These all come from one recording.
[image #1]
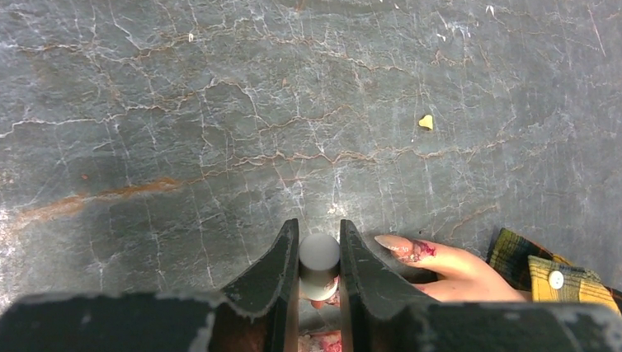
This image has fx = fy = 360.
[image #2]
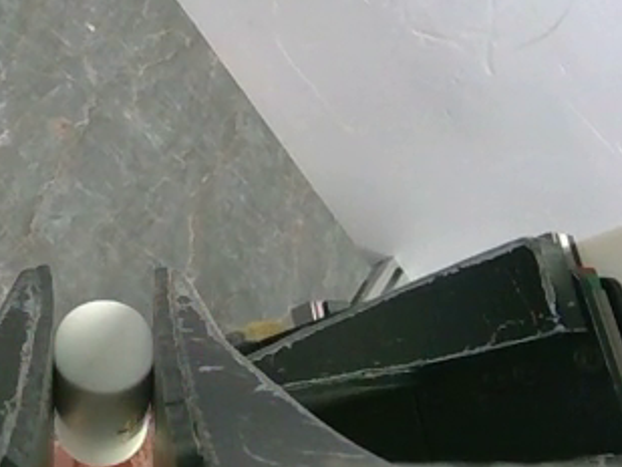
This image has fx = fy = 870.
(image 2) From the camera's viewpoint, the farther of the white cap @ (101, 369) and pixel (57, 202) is pixel (57, 202).
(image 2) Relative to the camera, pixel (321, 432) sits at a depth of 9 cm.
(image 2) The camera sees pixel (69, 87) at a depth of 64 cm.
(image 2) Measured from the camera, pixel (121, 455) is 14 cm away.
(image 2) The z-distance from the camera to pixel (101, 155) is 63 cm.
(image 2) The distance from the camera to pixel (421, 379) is 21 cm.
